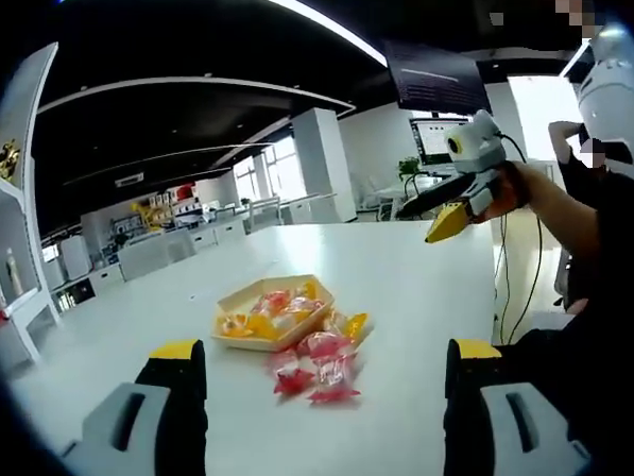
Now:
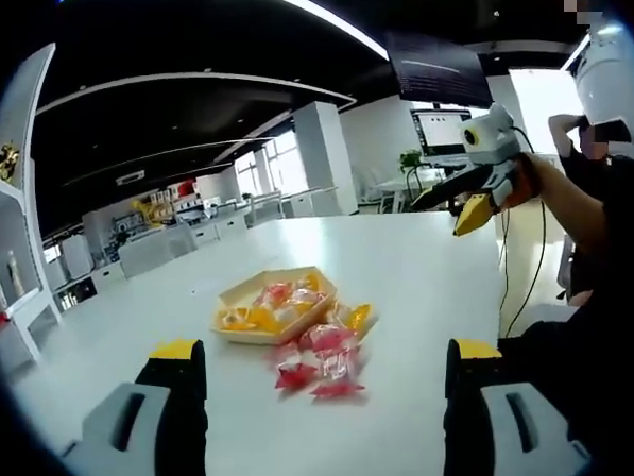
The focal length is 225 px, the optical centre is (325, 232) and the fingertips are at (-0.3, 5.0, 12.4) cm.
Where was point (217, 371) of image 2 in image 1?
[216, 373]
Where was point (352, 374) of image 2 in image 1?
[347, 380]
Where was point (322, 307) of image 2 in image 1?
[319, 315]
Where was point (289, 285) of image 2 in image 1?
[287, 293]
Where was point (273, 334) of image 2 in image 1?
[271, 340]
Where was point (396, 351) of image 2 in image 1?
[392, 358]
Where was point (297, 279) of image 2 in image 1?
[296, 287]
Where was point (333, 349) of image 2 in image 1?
[330, 356]
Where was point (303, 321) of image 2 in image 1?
[300, 328]
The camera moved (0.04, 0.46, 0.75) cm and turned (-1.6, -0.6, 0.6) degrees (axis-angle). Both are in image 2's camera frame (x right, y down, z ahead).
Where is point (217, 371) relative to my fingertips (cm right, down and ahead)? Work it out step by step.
Match in image 1: (216, 373)
Lens distortion: too large to triangulate
Depth: about 21.8 cm
Right of the camera: about -13.6 cm
Down from the camera: about 17.4 cm
From the fingertips = (right, down, depth) - fingertips = (-13.6, 17.4, 21.8) - (-0.3, 5.0, 12.4) = (-13.3, 12.4, 9.4) cm
Between the fingers? no
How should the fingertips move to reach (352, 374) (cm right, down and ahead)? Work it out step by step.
Match in image 1: (347, 380)
Lens distortion: too large to triangulate
Depth: about 18.2 cm
Right of the camera: about 2.5 cm
Down from the camera: about 13.5 cm
From the fingertips = (right, down, depth) - fingertips = (2.5, 13.5, 18.2) - (-0.3, 5.0, 12.4) = (2.8, 8.5, 5.8) cm
Between the fingers? no
